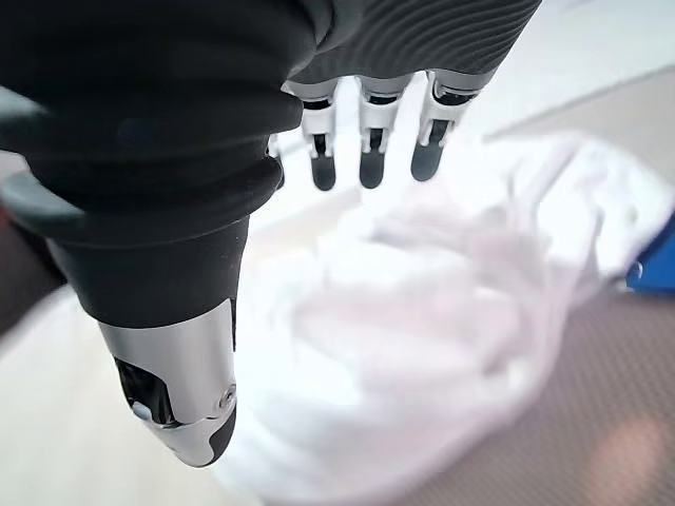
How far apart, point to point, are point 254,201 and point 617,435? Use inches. 8.7 in
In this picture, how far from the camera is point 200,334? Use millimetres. 74 mm
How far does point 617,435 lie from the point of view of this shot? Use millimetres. 170 mm
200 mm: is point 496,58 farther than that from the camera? Nope
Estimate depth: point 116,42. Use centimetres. 4.0 cm
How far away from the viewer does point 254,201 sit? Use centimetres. 6.2 cm
